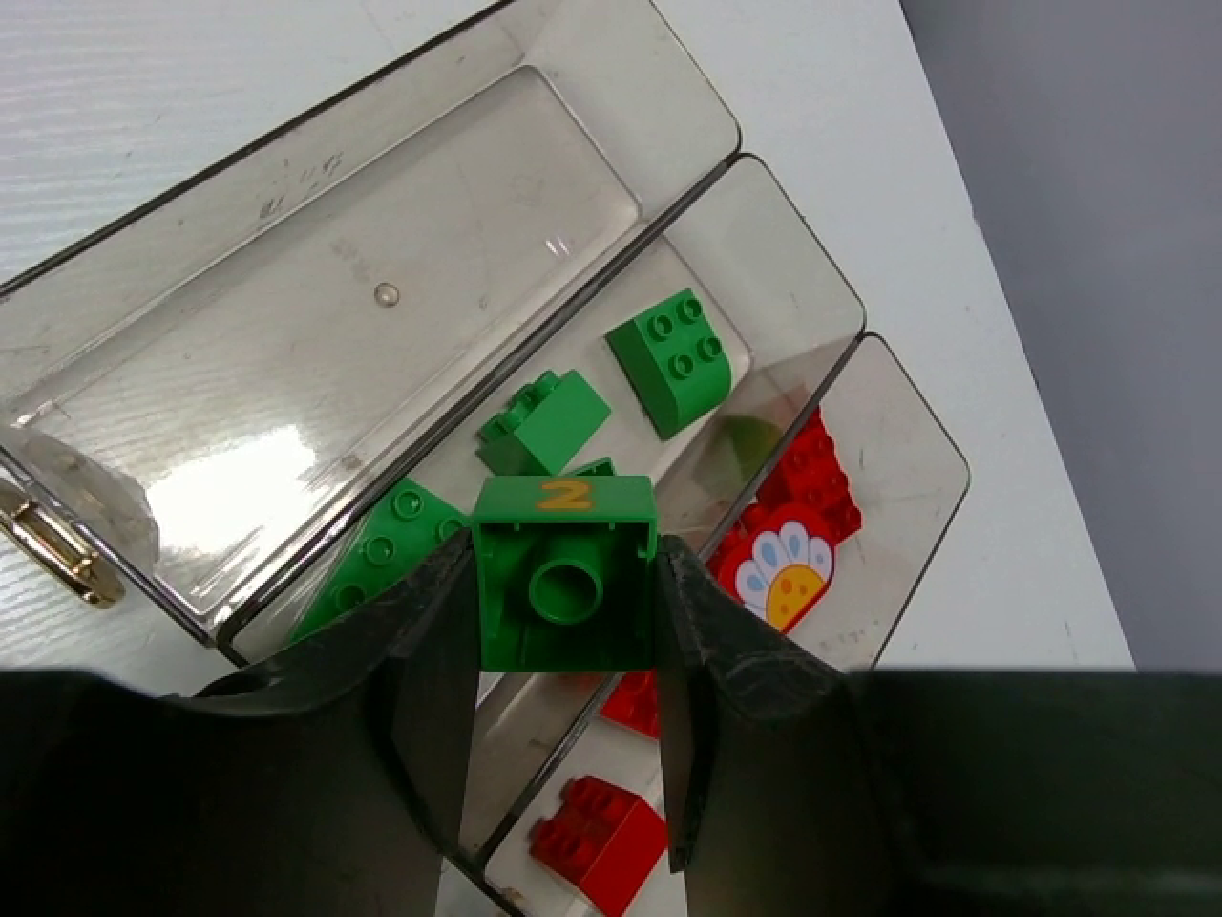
(1) The outer bin at pixel (382, 249) is the destination. Which way should the four-stud block at pixel (669, 360) be pushed: left or right?
Solution: left
(2) Is the four-stud block at pixel (669, 360) too wide to fit between gripper fingers that open to 7.8 cm? (Y/N)
Solution: N
(3) To get the dark green brick at pixel (568, 545) over to the four-stud block at pixel (669, 360), would it have to move closer to the camera or farther from the camera?
Solution: farther
(4) Moving the outer bin at pixel (382, 249) toward the dark green brick at pixel (568, 545): is that a move to the left or to the right in this view?
Solution: right
(5) In the image, is the outer bin at pixel (382, 249) up or down from the dark green brick at pixel (568, 545)?
Solution: up
(6) If the gripper picked up the outer bin at pixel (382, 249), would it bring it closer to the camera or farther from the camera to place it at the dark green brick at pixel (568, 545)?
Solution: closer
(7) In this photo, which way must the four-stud block at pixel (669, 360) travel vertically to reach the dark green brick at pixel (568, 545): up or down?
Solution: down
